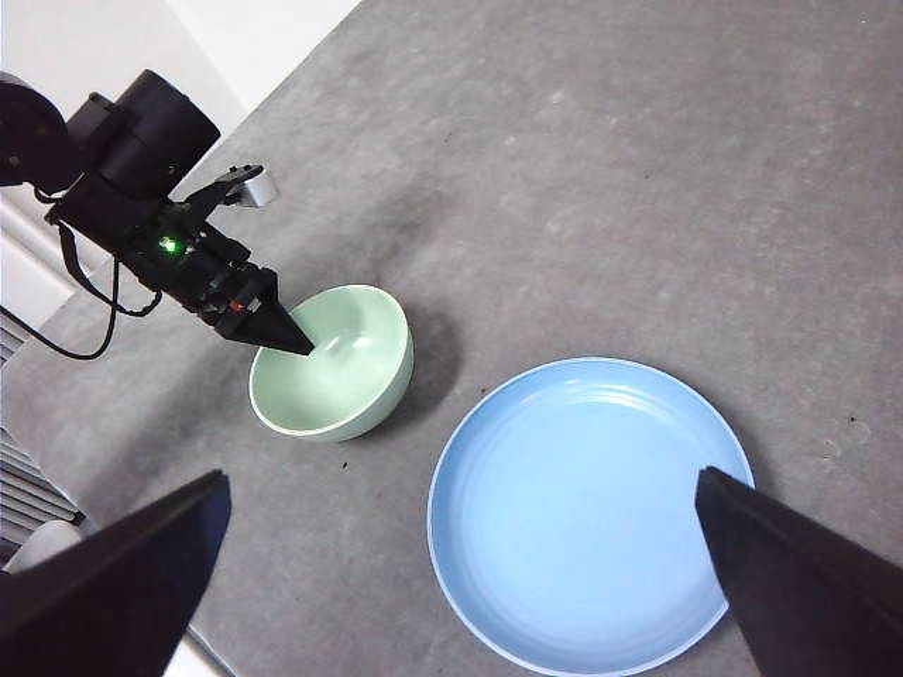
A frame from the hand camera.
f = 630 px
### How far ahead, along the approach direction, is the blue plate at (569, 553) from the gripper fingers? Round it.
21 centimetres

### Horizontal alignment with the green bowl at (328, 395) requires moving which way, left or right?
Left

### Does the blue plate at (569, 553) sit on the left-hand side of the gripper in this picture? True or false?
False

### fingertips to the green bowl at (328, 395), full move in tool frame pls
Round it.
Left by 11 centimetres, down by 16 centimetres, forward by 36 centimetres

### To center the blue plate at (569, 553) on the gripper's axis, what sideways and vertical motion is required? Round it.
Right by 6 centimetres, down by 19 centimetres

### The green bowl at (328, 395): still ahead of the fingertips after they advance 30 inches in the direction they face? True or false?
False

